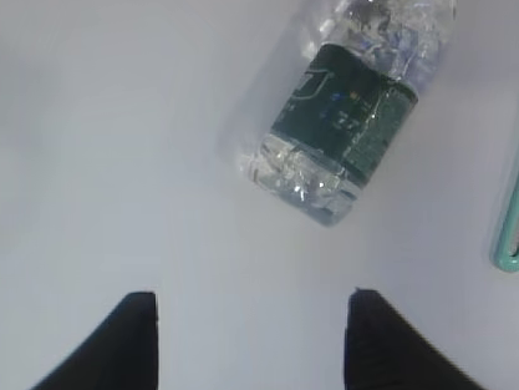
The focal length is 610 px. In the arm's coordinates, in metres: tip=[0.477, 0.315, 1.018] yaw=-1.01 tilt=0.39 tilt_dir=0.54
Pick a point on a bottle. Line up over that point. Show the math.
Bottle: at (330, 137)
Where the gripper would land: (243, 236)
Error right in the picture ≈ 0.043 m
Error up in the picture ≈ 0.053 m
Picture right, in the arm's axes = (cos(yaw), sin(yaw)) = (cos(-1.01), sin(-1.01)) = (0.532, -0.847)
Picture up, in the arm's axes = (-sin(yaw), cos(yaw)) = (0.847, 0.532)
Move = error right * picture right + error up * picture up = 0.043 * (0.532, -0.847) + 0.053 * (0.847, 0.532) = (0.068, -0.008) m
Target = tip + move = (0.477, 0.315) + (0.068, -0.008) = (0.545, 0.307) m
Length of the move = sqrt(0.068^2 + (-0.008)^2) = 0.068 m
Lined up before the move (within 0.02 m)? 0.068 >= 0.02, so no
